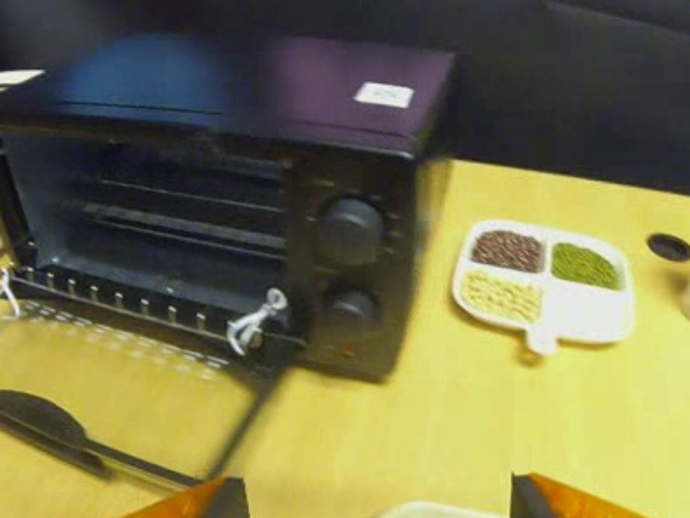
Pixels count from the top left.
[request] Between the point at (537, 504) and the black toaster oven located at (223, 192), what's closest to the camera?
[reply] the point at (537, 504)
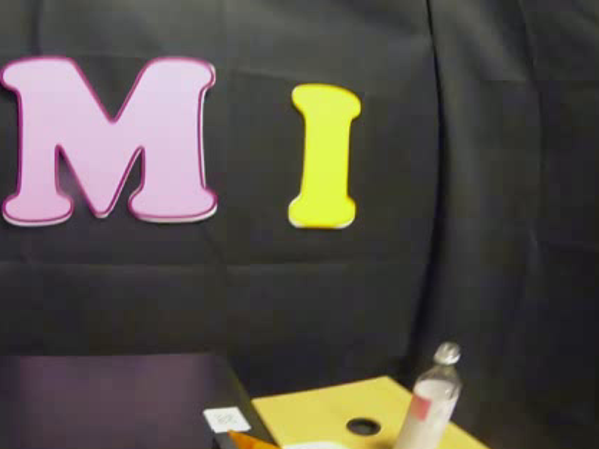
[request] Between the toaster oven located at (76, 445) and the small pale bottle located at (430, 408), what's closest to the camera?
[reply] the toaster oven
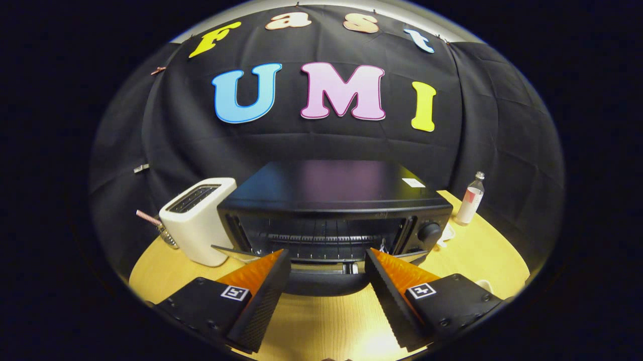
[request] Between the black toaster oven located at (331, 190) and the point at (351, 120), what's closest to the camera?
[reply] the black toaster oven located at (331, 190)
